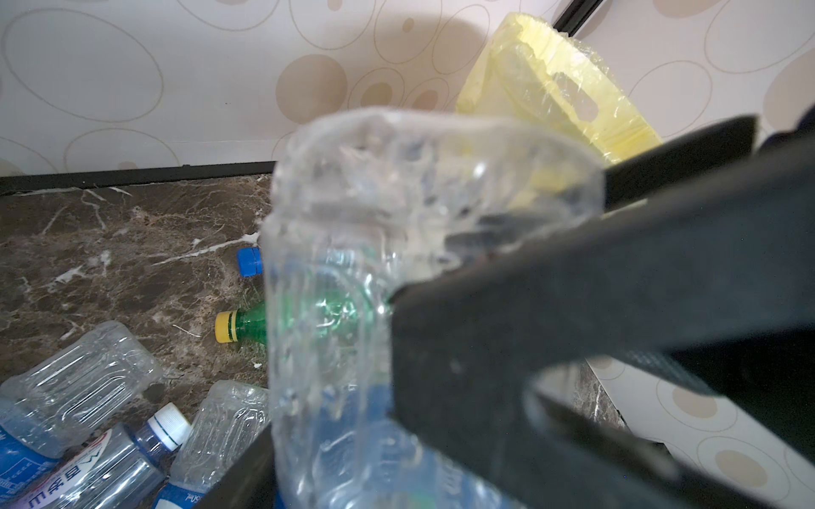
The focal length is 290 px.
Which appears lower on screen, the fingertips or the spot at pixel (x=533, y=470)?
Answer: the spot at pixel (x=533, y=470)
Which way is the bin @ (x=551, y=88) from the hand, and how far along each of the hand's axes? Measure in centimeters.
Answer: right by 11.9 centimetres, up by 9.6 centimetres and forward by 19.2 centimetres
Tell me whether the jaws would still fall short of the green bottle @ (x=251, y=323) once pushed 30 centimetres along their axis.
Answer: no
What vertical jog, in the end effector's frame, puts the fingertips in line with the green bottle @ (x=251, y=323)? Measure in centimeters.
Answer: down by 10.5 centimetres
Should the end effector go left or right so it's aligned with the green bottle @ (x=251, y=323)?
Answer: left
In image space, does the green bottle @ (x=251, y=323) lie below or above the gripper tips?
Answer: above
